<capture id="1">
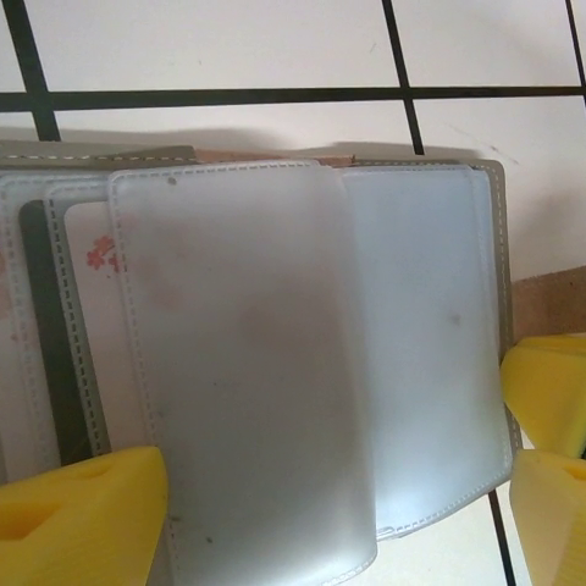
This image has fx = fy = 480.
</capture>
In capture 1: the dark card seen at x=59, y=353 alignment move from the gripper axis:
left: 0.051 meters and up: 0.025 meters
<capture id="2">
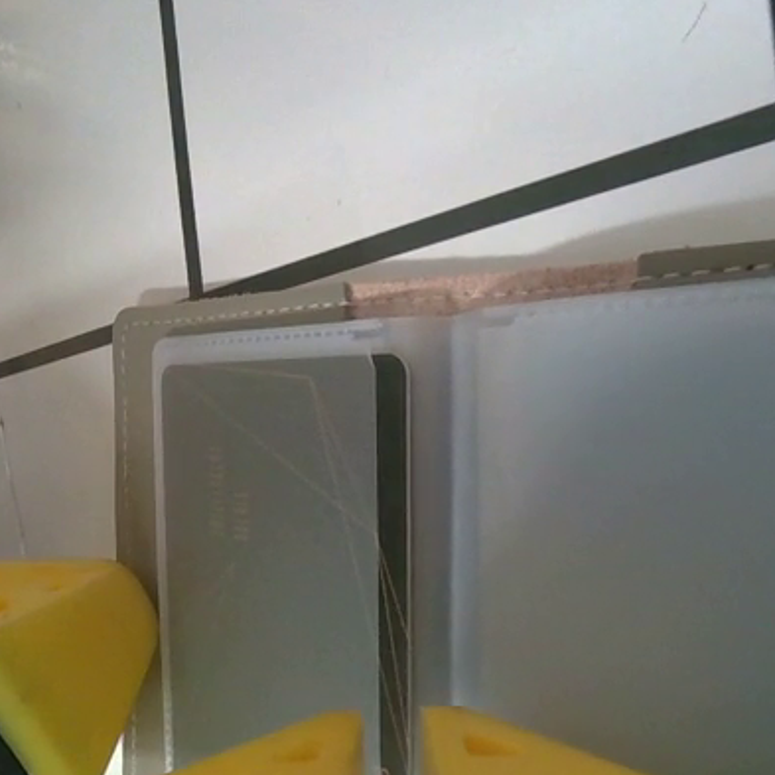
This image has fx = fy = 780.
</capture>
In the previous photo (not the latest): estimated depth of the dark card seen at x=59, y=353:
0.086 meters
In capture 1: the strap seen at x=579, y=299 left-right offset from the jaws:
right: 0.090 meters
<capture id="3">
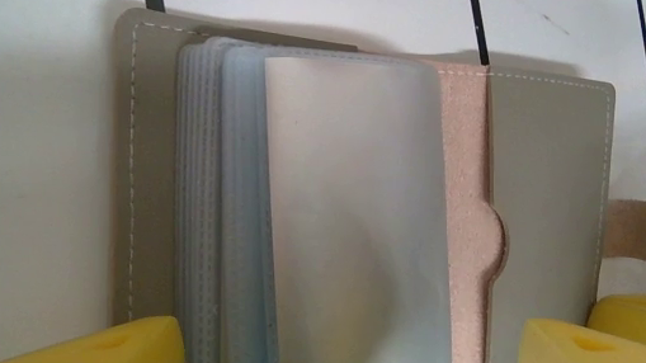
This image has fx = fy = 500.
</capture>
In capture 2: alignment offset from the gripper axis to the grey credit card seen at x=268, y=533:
left: 0.018 meters and up: 0.011 meters
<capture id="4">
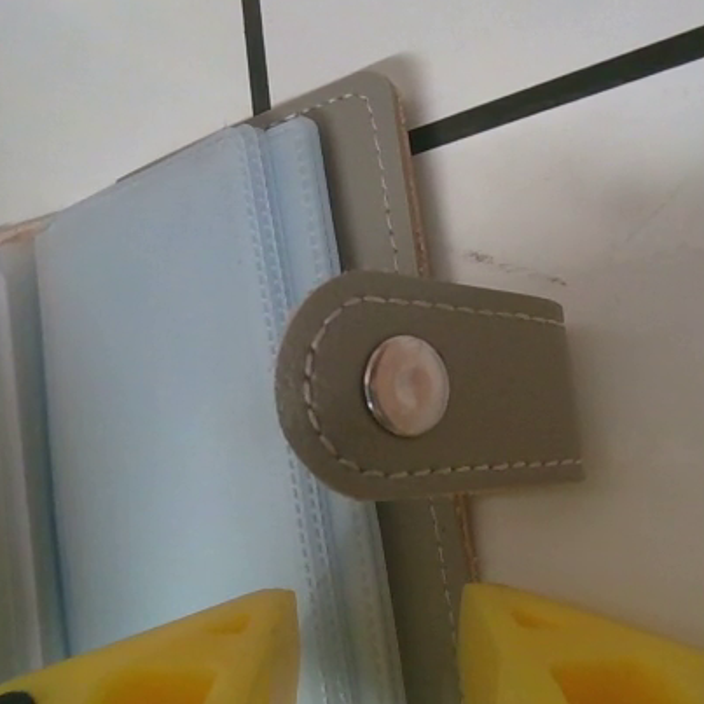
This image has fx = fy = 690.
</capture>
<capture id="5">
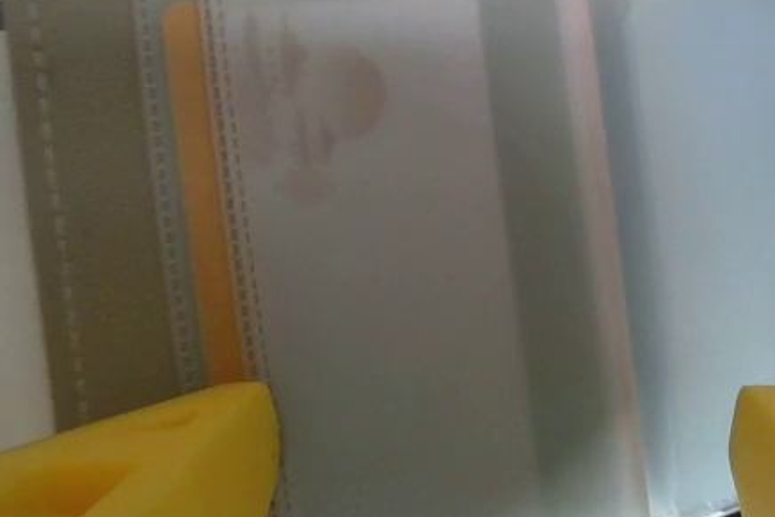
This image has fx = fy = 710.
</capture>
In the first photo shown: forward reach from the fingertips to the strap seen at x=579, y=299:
0.091 meters
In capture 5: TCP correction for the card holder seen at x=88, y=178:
left: 0.054 meters and up: 0.030 meters
